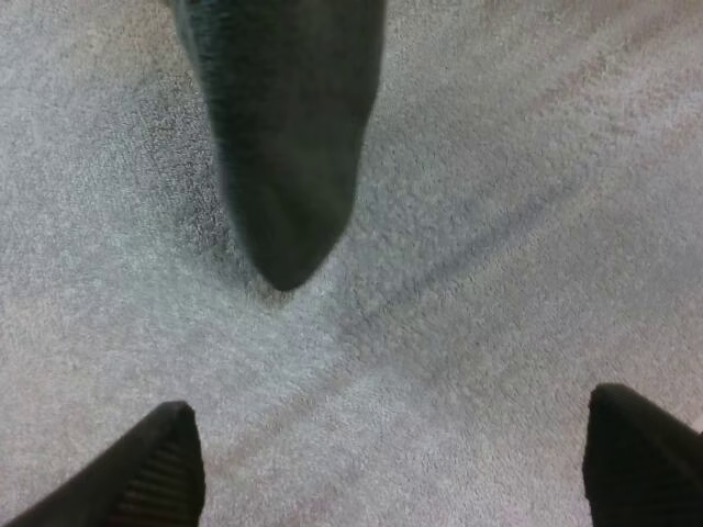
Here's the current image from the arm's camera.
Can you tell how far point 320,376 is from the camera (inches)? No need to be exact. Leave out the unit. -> 14
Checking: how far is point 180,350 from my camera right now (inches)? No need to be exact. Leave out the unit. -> 13
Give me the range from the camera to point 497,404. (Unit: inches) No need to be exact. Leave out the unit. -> 14
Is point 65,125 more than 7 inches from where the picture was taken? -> Yes.
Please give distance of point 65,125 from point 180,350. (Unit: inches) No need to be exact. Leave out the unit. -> 6
